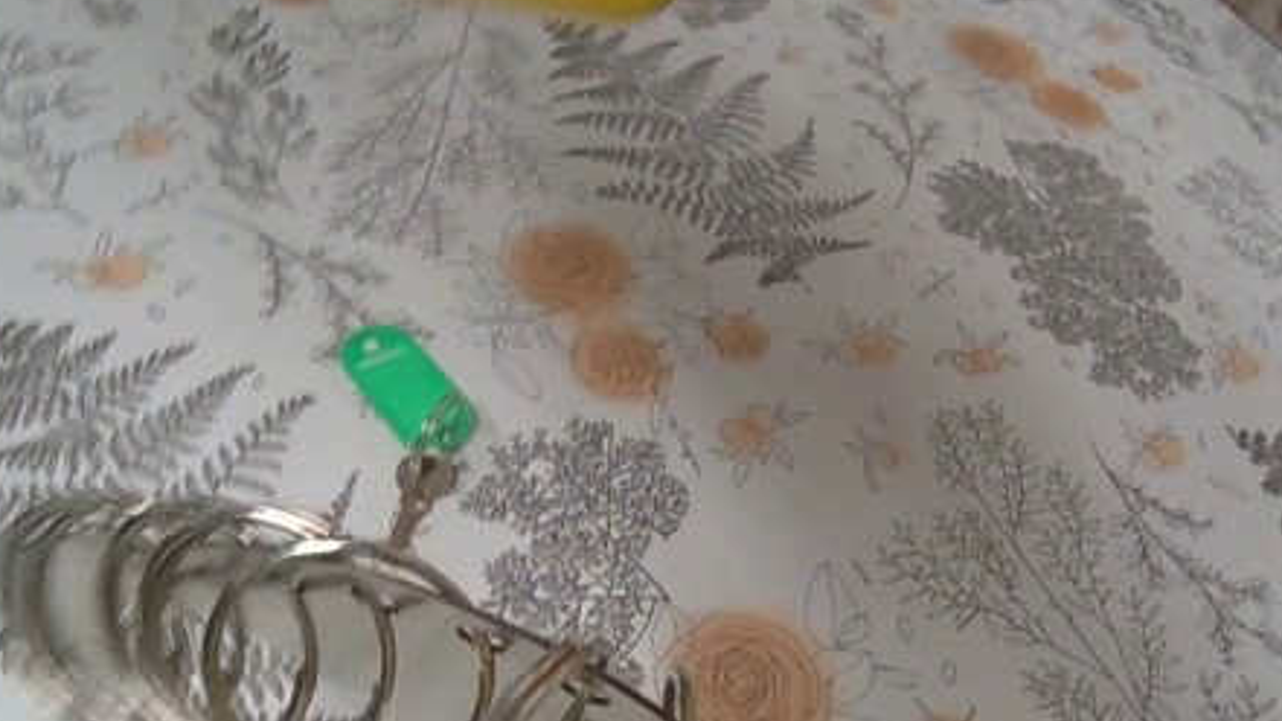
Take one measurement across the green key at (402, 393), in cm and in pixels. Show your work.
Actual size ≈ 2.1 cm
Edges: (378, 414), (435, 365)
Apparent size = √((435 − 378)² + (414 − 365)²) = 75 px
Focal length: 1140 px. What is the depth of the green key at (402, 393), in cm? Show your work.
Depth = focal length × actual size / apparent size = 1140 × 2.1 / 75 = 31.9 cm
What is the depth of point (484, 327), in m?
0.34
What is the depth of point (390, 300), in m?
0.34
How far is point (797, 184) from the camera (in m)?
0.40
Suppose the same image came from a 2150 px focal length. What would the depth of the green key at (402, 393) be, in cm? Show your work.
Depth = focal length × actual size / apparent size = 2150 × 2.1 / 75 = 60.2 cm
